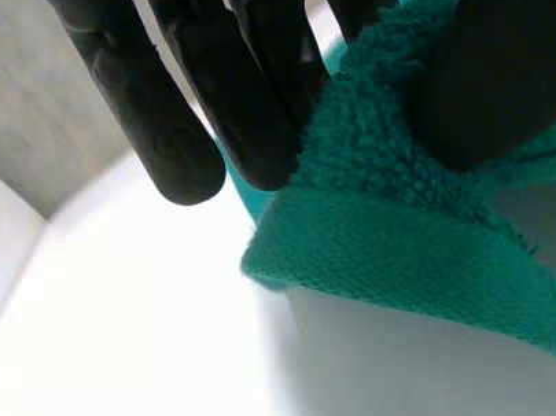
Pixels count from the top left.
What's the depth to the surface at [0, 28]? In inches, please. ~23.3 in.
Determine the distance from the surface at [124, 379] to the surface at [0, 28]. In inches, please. ~19.0 in.
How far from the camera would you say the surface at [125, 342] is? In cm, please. ~28.3 cm.
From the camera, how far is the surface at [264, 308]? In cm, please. ~22.0 cm.
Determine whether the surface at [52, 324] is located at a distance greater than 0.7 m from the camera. No.
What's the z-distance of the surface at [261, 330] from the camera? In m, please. ~0.210 m.
